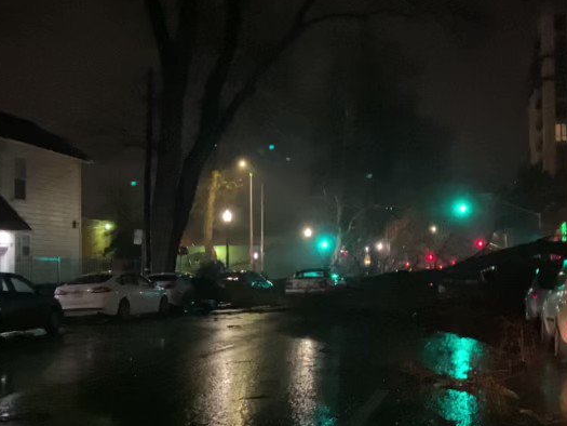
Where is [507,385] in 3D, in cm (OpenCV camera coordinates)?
(298, 229, 1126)

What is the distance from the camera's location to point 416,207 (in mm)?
56917

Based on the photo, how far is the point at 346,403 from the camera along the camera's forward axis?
32.4 ft

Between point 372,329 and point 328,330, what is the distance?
3.84ft

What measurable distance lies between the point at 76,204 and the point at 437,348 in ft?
82.3

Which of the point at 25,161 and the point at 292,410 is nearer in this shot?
the point at 292,410

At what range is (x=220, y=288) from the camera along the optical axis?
32.8 m

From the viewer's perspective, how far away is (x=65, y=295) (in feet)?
77.1

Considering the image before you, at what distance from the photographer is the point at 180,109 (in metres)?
33.2

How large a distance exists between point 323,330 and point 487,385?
360 inches

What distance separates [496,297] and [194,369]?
17.4m

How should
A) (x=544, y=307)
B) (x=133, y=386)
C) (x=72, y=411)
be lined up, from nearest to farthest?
(x=72, y=411) → (x=133, y=386) → (x=544, y=307)

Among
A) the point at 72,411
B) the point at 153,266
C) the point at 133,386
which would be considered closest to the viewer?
the point at 72,411

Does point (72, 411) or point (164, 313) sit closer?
point (72, 411)

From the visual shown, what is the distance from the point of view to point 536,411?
9416 mm

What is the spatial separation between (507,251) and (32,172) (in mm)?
19895

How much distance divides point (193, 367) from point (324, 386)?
108 inches

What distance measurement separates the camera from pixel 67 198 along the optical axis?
37.0 meters

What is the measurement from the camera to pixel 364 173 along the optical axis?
51.8 m

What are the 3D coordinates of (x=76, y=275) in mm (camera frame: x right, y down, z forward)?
(-9104, 2731, 37503)

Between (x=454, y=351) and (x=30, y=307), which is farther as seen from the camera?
(x=30, y=307)

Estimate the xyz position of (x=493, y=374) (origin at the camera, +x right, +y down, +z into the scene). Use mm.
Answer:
(3022, 2328, 12200)

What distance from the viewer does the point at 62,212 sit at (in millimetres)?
36737
